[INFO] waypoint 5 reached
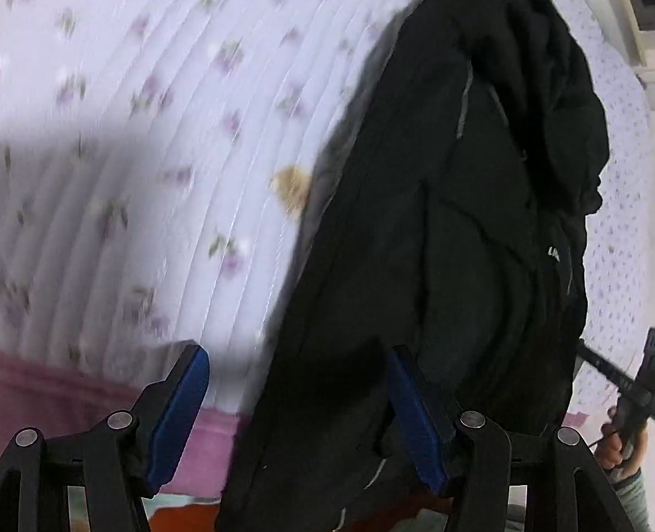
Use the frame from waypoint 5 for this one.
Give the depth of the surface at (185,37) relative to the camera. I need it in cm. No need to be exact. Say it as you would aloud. eleven centimetres
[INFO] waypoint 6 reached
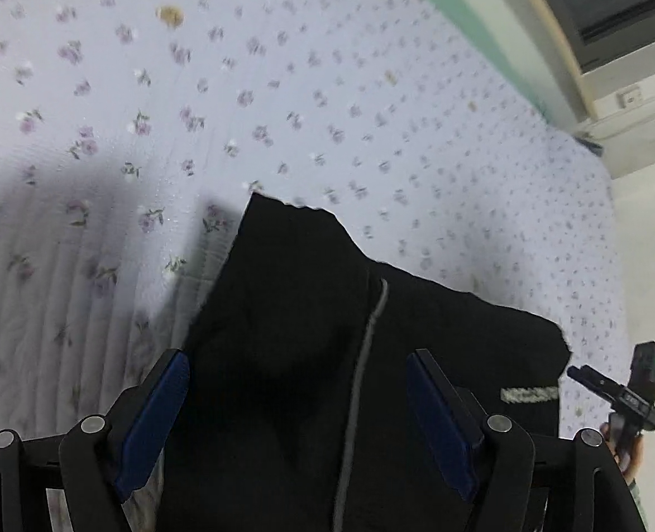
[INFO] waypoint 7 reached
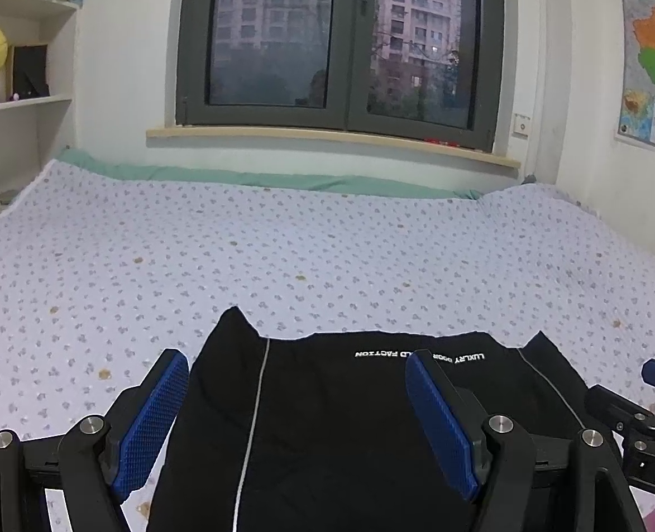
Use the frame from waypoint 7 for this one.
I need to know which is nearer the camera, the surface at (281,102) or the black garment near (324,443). the black garment near (324,443)
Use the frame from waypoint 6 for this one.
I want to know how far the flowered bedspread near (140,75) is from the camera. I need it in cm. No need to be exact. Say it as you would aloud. sixteen centimetres
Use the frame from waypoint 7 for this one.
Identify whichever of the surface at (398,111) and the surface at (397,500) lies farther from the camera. the surface at (398,111)
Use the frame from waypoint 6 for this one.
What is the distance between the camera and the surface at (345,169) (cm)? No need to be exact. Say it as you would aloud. twenty-seven centimetres
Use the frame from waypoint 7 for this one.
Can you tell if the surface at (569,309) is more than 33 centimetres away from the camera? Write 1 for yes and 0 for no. 1
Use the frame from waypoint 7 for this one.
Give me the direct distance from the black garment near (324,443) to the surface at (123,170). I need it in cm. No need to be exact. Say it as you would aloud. one hundred nine centimetres
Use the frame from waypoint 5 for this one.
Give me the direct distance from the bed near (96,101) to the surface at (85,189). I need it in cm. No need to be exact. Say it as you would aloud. three centimetres
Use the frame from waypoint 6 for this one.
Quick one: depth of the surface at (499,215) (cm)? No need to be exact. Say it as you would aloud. forty-six centimetres
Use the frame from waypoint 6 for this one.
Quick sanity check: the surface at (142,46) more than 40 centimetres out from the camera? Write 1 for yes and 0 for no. 0
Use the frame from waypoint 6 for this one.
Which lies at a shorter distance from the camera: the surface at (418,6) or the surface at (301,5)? the surface at (301,5)
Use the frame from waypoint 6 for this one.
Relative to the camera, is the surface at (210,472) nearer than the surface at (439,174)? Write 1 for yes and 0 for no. 1
